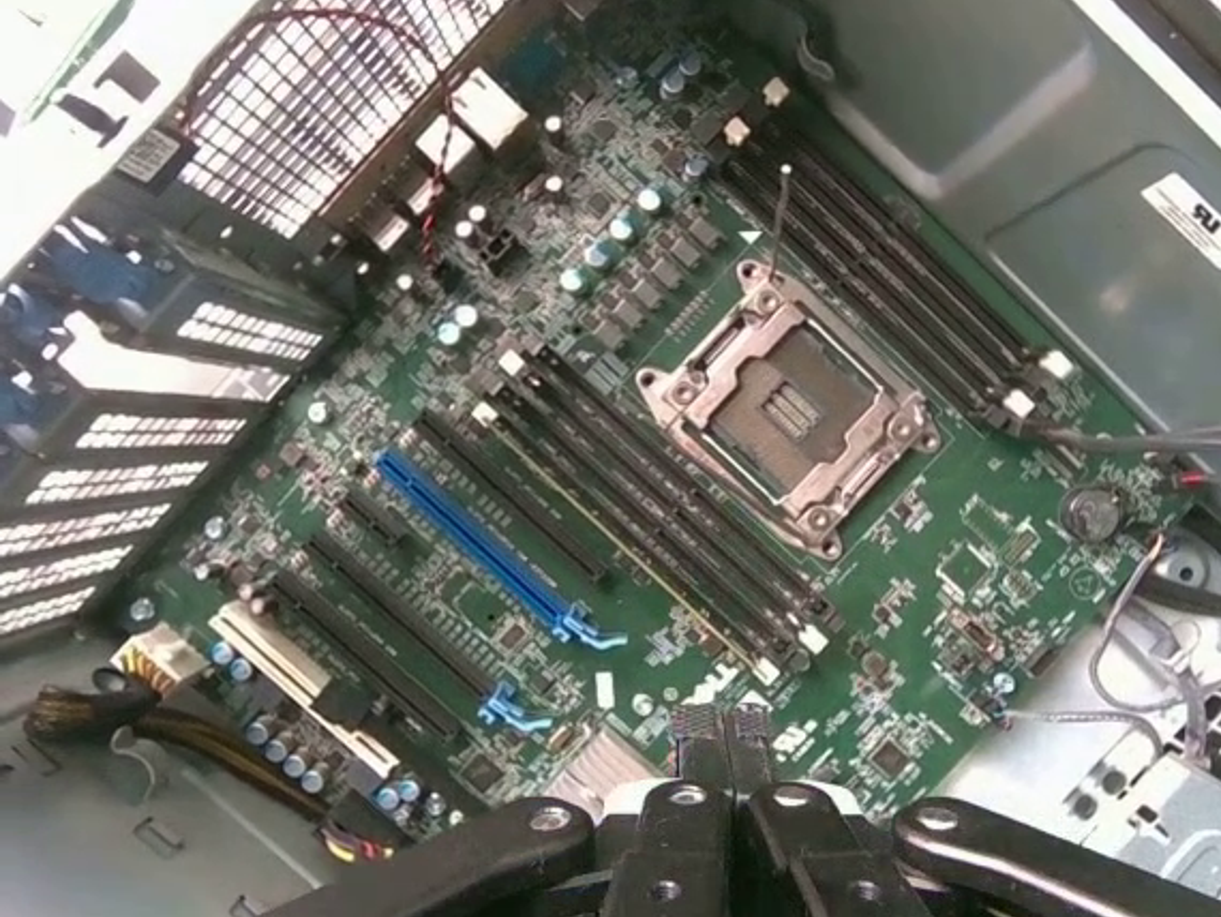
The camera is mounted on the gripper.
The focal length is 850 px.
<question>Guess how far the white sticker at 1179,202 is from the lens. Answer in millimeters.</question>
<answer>219</answer>
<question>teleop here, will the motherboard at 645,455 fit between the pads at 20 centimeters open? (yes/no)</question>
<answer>no</answer>
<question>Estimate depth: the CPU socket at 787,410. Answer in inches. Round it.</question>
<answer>13</answer>
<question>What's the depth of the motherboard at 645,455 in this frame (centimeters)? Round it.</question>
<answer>32</answer>
